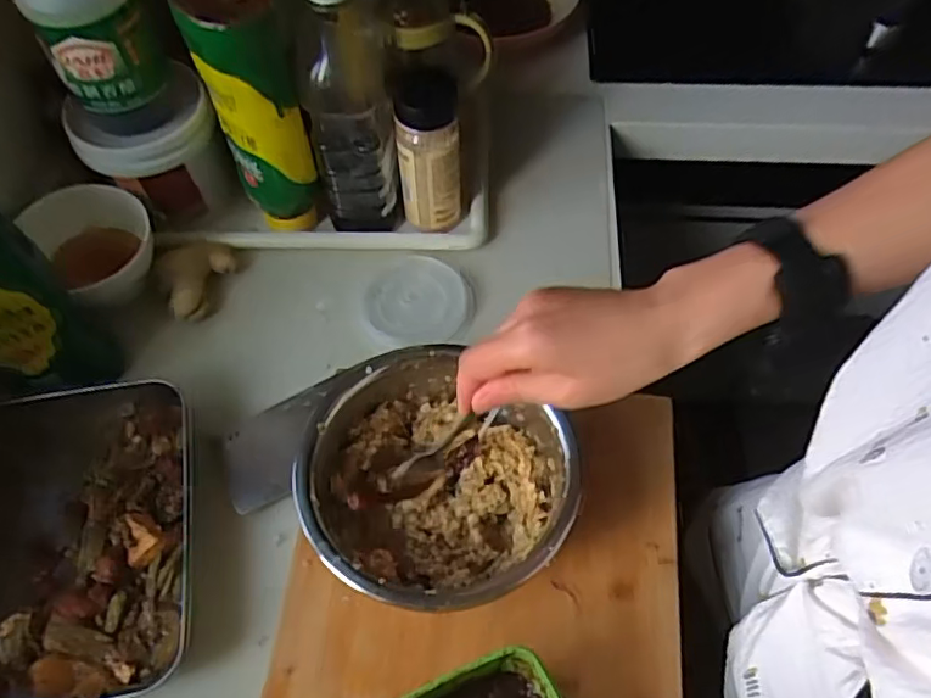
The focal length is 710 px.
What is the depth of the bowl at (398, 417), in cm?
53.3
